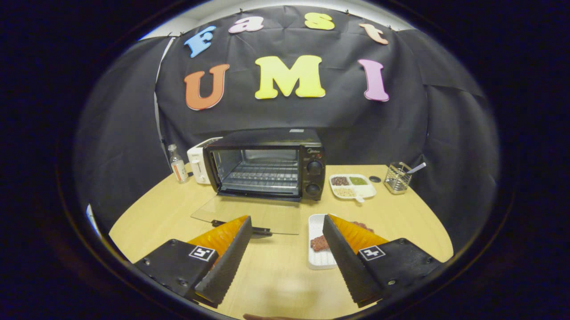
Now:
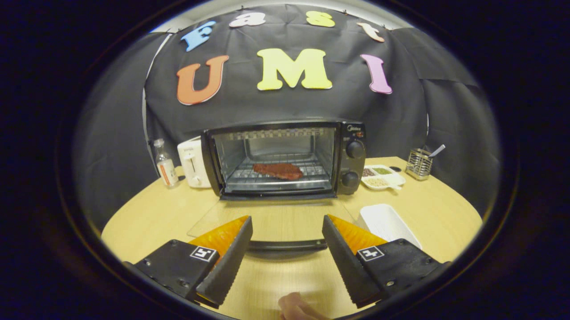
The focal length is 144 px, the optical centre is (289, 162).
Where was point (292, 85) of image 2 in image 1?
[286, 94]
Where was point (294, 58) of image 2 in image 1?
[289, 66]
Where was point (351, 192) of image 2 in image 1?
[316, 198]
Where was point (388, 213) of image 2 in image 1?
hidden
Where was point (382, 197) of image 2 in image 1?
[345, 206]
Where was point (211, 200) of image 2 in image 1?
[211, 194]
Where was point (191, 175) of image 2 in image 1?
[198, 174]
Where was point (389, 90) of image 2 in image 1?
[385, 98]
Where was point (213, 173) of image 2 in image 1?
[212, 176]
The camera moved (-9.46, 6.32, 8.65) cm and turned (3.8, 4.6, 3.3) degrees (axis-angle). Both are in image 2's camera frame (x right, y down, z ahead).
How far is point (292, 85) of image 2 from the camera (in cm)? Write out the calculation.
Match in image 1: (286, 94)
Lens distortion: too large to triangulate
Estimated depth ≈ 56.2 cm
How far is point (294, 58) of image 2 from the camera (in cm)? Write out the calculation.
Match in image 1: (289, 66)
Lens distortion: too large to triangulate
Estimated depth ≈ 51.5 cm
